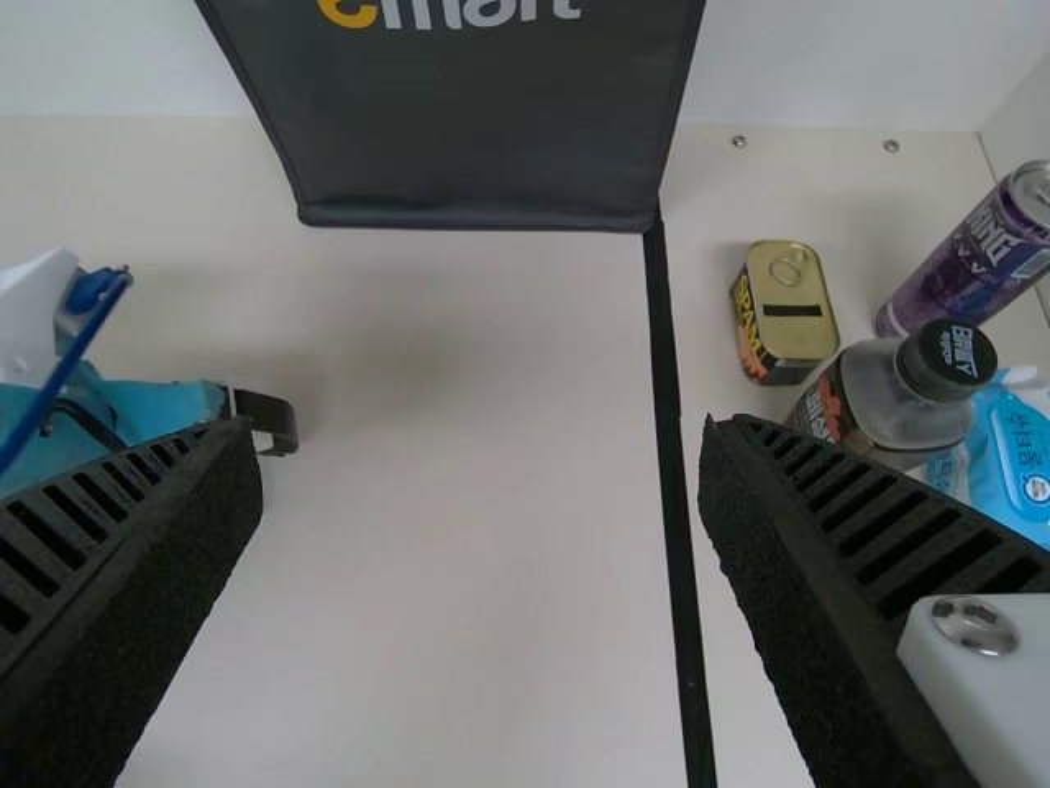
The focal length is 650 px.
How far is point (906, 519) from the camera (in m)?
0.079
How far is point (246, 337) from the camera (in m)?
0.497
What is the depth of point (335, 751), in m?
0.381
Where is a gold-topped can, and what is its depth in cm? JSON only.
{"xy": [786, 314], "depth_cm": 46.5}
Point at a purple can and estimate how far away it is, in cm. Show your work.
Location: (976, 247)
Edges: (950, 235), (1017, 298)
Size in the image = √((1017 − 950)² + (298 − 235)²) = 92 px
True size ≈ 5.7 cm
Distance from the camera = focal length × true size ÷ size in the image = 650 × 5.7 ÷ 92 = 40.3 cm
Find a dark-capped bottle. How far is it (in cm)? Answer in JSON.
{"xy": [901, 396], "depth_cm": 34.1}
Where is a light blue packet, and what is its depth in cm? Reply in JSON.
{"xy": [1018, 460], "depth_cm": 37.4}
